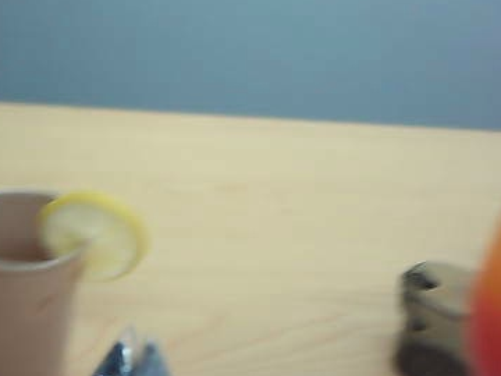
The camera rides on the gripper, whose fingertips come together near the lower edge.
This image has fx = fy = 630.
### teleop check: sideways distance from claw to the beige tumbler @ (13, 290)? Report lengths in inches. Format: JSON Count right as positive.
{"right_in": -3.0}

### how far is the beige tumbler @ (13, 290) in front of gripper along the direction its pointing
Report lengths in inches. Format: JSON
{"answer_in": 6.2}

